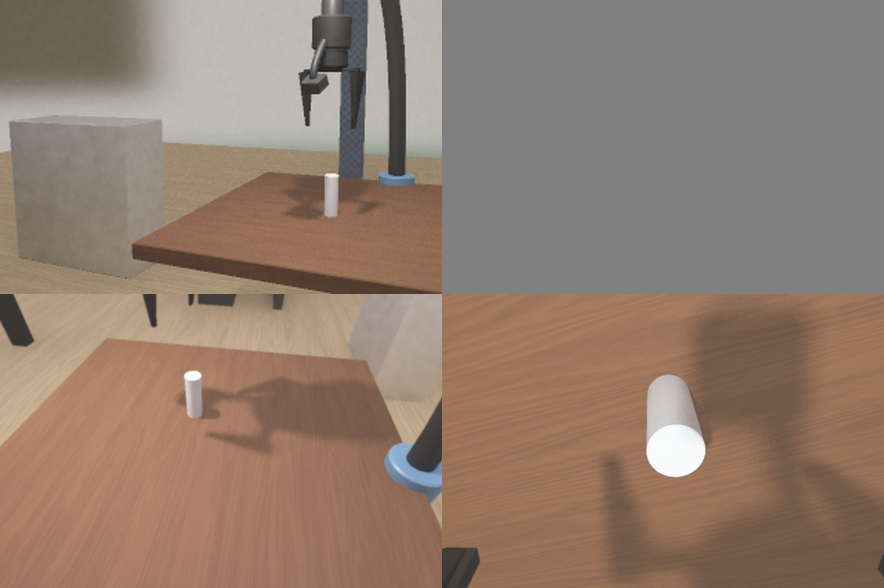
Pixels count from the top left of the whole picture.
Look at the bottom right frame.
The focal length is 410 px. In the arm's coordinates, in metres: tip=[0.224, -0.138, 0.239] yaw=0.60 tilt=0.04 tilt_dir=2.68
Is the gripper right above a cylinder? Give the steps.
Cylinder: pixel (673, 428)
Where the gripper would land: (659, 361)
Gap right in the picture: about 0.004 m
Gap up in the picture: about -0.010 m
Picture right, in the arm's axes = (cos(yaw), sin(yaw)) = (cos(0.60), sin(0.60)) = (0.825, 0.565)
Picture up, in the arm's axes = (-sin(yaw), cos(yaw)) = (-0.565, 0.825)
Move = gap right * picture right + gap up * picture up = 0.004 * (0.825, 0.565) + (-0.010) * (-0.565, 0.825) = (0.009, -0.006) m
New position = tip + move = (0.224, -0.138) + (0.009, -0.006) = (0.233, -0.144) m
Distance to move = sqrt(0.009^2 + (-0.006)^2) = 0.011 m
Lined up (within 0.02 m)? 0.011 < 0.02, so yes
